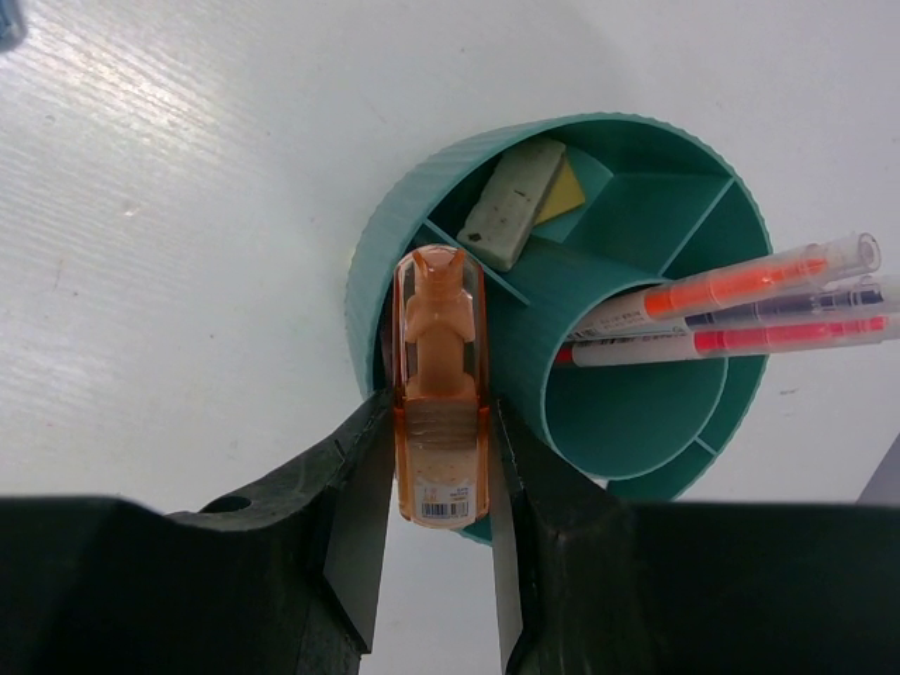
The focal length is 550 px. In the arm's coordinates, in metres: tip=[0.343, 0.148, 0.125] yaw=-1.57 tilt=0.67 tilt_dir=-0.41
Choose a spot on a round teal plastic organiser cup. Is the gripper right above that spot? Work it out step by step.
Round teal plastic organiser cup: pixel (667, 211)
Going straight down, the gripper lands at: (440, 404)
Gap right in the picture: about 0.091 m
Gap up in the picture: about 0.048 m
Picture right, in the arm's axes = (cos(yaw), sin(yaw)) = (cos(-1.57), sin(-1.57)) = (0.001, -1.000)
Picture up, in the arm's axes = (-sin(yaw), cos(yaw)) = (1.000, 0.001)
Move = gap right * picture right + gap up * picture up = 0.091 * (0.001, -1.000) + 0.048 * (1.000, 0.001) = (0.048, -0.091) m
Target = tip + move = (0.343, 0.148) + (0.048, -0.091) = (0.391, 0.057) m
Distance to move = sqrt(0.048^2 + (-0.091)^2) = 0.103 m
Lined up (within 0.02 m)? 0.103 >= 0.02, so no
